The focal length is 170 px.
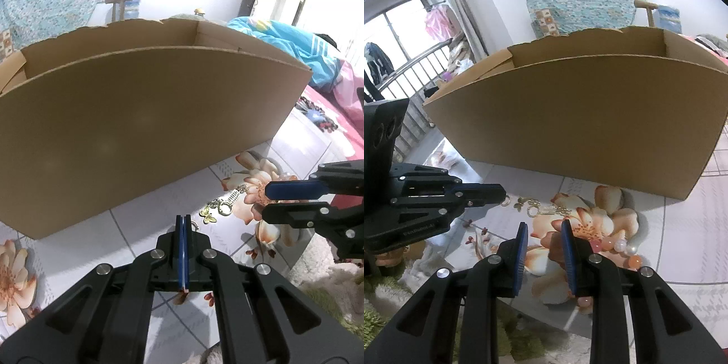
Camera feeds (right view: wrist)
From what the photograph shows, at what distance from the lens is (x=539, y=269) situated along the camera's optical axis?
126 millimetres

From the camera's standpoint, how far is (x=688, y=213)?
0.107 metres

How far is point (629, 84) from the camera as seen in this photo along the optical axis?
6.7 centimetres

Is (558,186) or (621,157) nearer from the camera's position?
(621,157)

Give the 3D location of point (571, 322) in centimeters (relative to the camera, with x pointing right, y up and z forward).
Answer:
(1.9, -10.1, 9.3)

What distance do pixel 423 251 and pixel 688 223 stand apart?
295 millimetres

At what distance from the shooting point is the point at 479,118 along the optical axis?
0.143 metres

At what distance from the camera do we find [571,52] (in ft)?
0.771

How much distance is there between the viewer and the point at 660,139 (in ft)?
0.275

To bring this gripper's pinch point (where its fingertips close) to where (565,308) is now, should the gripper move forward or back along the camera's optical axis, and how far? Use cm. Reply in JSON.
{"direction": "back", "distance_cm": 2.8}

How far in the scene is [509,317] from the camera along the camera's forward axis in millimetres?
106

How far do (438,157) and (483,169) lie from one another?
15.6cm

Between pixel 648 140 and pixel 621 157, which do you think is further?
pixel 621 157

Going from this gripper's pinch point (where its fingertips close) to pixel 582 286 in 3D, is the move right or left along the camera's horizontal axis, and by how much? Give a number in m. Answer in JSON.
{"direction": "right", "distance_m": 0.017}

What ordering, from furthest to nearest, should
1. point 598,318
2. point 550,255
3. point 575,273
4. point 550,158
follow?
point 550,158 → point 550,255 → point 575,273 → point 598,318

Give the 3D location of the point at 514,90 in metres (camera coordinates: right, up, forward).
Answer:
(-0.020, 0.059, 0.099)

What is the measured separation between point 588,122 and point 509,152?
100 mm

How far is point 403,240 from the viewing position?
0.084 m

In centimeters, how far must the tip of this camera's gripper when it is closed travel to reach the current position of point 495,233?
5.8

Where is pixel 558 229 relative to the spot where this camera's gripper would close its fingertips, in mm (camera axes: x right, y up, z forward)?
(11, -2, 14)

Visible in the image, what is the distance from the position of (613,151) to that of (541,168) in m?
0.083

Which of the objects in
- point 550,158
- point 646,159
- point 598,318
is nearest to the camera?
point 598,318

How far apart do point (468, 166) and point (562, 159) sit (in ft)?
0.522

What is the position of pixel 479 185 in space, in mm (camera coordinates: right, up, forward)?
(-65, -3, 161)

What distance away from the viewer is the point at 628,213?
0.427 ft

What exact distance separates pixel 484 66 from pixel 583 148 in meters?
0.255
